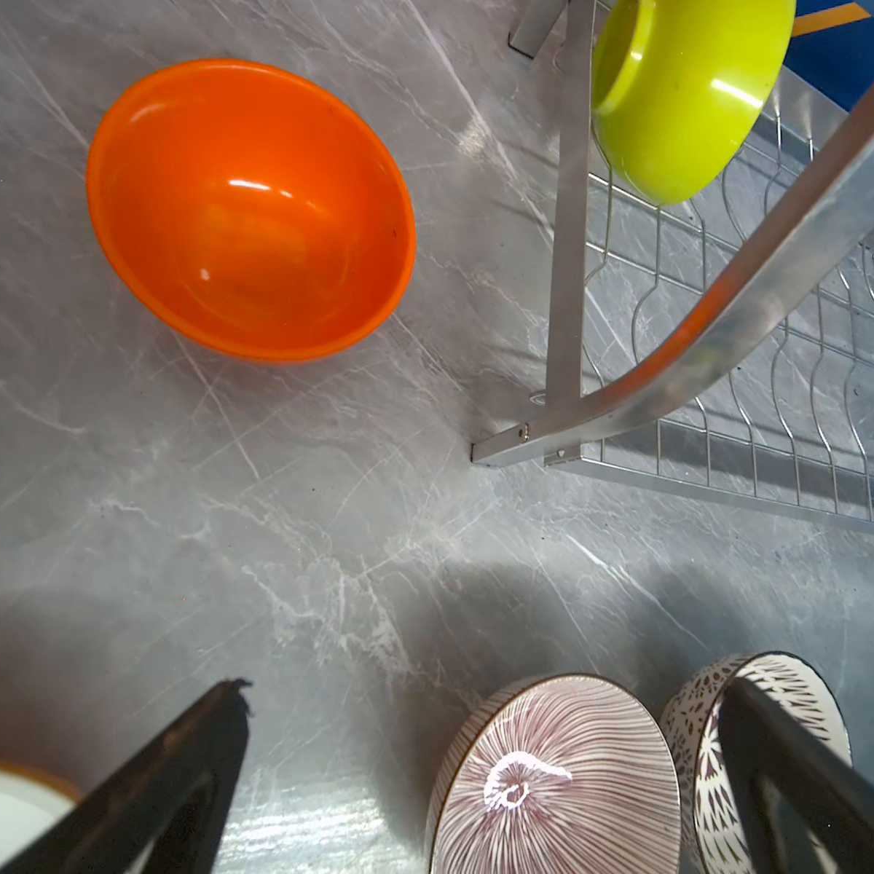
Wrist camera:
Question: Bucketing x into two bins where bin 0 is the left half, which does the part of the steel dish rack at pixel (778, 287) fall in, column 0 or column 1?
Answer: column 1

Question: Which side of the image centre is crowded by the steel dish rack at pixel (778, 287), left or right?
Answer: right

